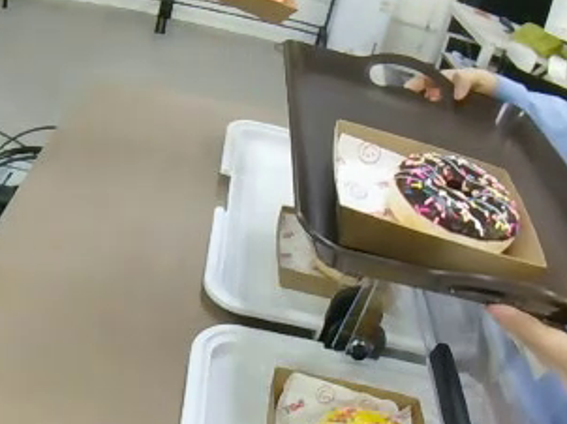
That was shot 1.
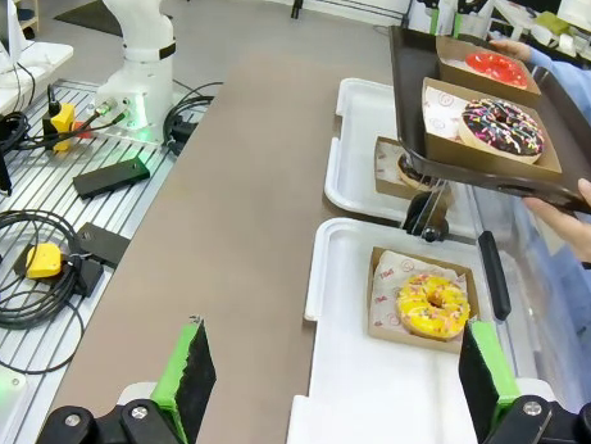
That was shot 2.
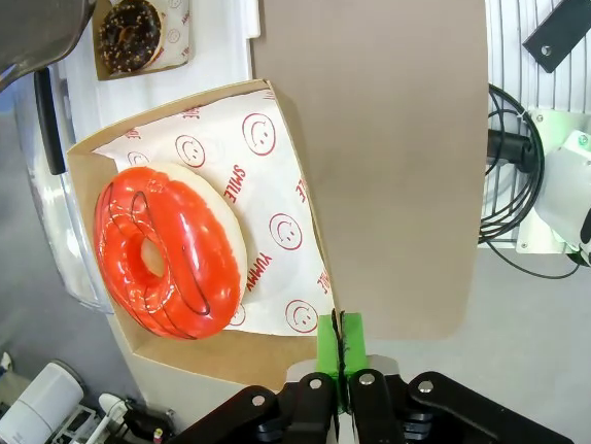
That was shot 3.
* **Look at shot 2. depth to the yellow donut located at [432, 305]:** 21.9 inches
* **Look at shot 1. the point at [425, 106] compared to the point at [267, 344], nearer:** the point at [267, 344]
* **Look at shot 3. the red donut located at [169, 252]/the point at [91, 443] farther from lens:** the point at [91, 443]
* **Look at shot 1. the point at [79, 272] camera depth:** 27.2 inches
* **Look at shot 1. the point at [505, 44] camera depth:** 120.2 inches
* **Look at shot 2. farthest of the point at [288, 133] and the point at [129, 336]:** the point at [288, 133]
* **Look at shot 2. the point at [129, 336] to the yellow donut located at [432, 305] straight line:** 14.3 inches
